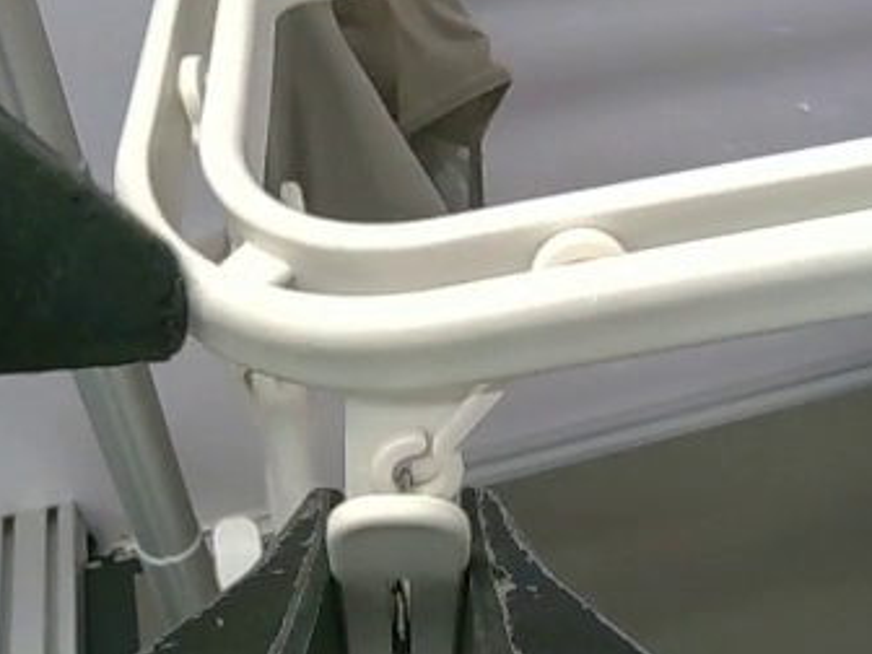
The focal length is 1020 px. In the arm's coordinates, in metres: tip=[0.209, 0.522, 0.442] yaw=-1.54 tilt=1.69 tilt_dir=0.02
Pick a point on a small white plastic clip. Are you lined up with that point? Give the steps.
Small white plastic clip: pixel (398, 611)
Going straight down, the gripper lands at: (405, 509)
Gap right in the picture: about 0.000 m
Gap up in the picture: about -0.028 m
Picture right, in the arm's axes = (cos(yaw), sin(yaw)) = (cos(-1.54), sin(-1.54)) = (0.031, -1.000)
Picture up, in the arm's axes = (-sin(yaw), cos(yaw)) = (1.000, 0.031)
Move = gap right * picture right + gap up * picture up = 0.000 * (0.031, -1.000) + (-0.028) * (1.000, 0.031) = (-0.028, -0.001) m
Goal = tip + move = (0.209, 0.522) + (-0.028, -0.001) = (0.181, 0.521) m
Distance to move = sqrt((-0.028)^2 + (-0.001)^2) = 0.028 m
Lined up (within 0.02 m)? 0.028 >= 0.02, so no
